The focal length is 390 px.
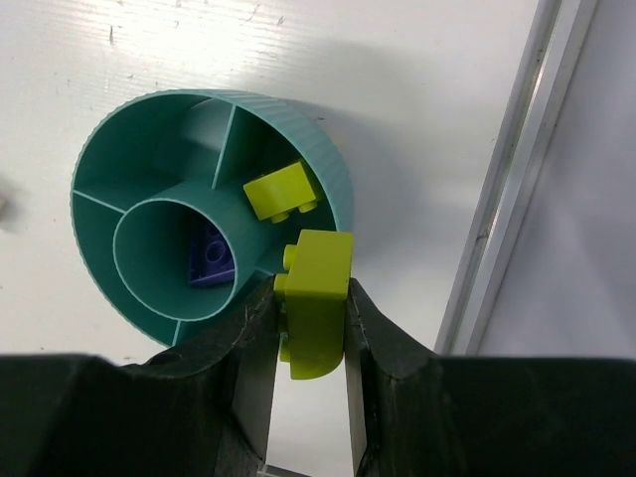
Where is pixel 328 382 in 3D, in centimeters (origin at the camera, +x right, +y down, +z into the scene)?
(0.2, 12.5, 33.6)

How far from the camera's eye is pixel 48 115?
294 mm

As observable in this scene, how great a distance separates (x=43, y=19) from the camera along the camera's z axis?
10.57 inches

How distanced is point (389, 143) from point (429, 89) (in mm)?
41

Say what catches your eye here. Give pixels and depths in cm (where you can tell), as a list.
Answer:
- lime brick (316, 328): 12.8 cm
- side wall (596, 248)

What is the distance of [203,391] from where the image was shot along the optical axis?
5.4 centimetres

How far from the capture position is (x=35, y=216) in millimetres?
330

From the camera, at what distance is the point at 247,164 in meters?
0.220

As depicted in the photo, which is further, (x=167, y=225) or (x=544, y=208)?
(x=544, y=208)

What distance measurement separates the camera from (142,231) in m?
0.196

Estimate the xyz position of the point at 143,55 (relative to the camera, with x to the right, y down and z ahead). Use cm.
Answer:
(-12.5, -12.4, 26.5)

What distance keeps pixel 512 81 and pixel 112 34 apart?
0.263 meters

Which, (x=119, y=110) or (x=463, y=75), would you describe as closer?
(x=119, y=110)

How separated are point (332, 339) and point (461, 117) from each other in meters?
0.178

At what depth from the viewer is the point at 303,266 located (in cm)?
12.8

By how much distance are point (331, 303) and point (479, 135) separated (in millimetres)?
178

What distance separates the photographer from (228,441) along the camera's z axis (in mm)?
68
